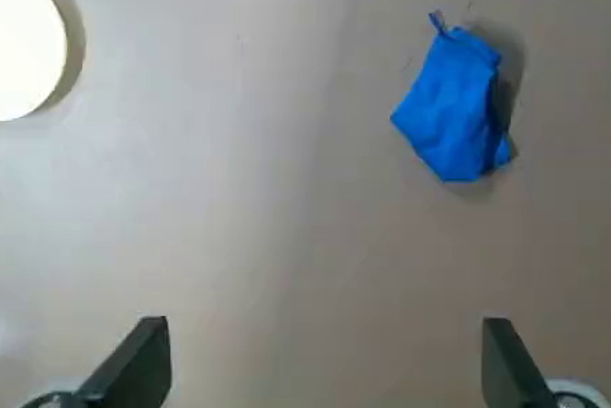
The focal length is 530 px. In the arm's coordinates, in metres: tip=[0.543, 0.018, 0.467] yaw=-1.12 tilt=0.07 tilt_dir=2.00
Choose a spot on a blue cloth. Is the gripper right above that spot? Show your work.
Blue cloth: pixel (446, 117)
Where the gripper would land: (379, 138)
Gap right in the picture ~ 0.074 m
Gap up in the picture ~ 0.025 m
Picture right, in the arm's axes = (cos(yaw), sin(yaw)) = (cos(-1.12), sin(-1.12)) = (0.436, -0.900)
Picture up, in the arm's axes = (-sin(yaw), cos(yaw)) = (0.900, 0.436)
Move = gap right * picture right + gap up * picture up = 0.074 * (0.436, -0.900) + 0.025 * (0.900, 0.436) = (0.055, -0.056) m
New position = tip + move = (0.543, 0.018) + (0.055, -0.056) = (0.598, -0.038) m
Length of the move = sqrt(0.055**2 + (-0.056)**2) = 0.078 m
Lined up (within 0.02 m)? 0.078 >= 0.02, so no
